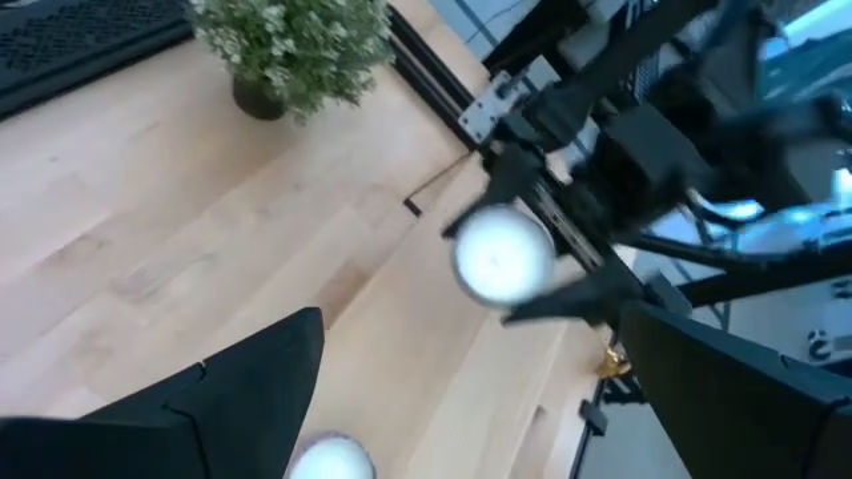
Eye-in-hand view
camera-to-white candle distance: 255 millimetres
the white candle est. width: 60 millimetres
